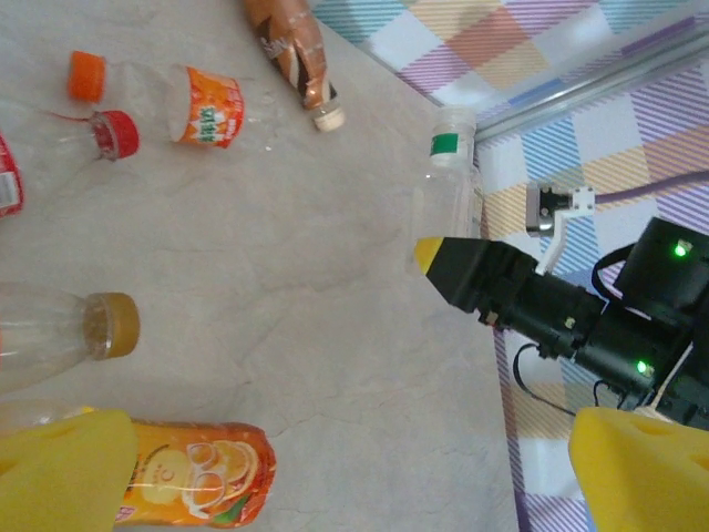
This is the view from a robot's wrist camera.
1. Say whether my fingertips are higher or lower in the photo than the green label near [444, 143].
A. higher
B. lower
B
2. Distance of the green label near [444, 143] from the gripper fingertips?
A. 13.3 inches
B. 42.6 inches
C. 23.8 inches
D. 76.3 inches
A
